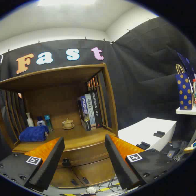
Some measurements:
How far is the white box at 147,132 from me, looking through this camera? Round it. Depth: 0.57 meters.
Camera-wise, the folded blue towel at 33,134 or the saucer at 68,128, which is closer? It looks like the folded blue towel is nearer.
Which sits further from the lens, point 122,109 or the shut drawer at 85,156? Point 122,109 is further.
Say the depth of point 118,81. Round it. 1.56 meters.
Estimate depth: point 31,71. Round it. 1.04 meters or so.
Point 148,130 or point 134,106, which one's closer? Point 148,130, by the look of it.
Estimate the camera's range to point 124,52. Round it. Somewhere near 1.50 meters.
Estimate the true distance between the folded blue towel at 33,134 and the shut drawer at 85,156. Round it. Somewhere around 0.34 meters.
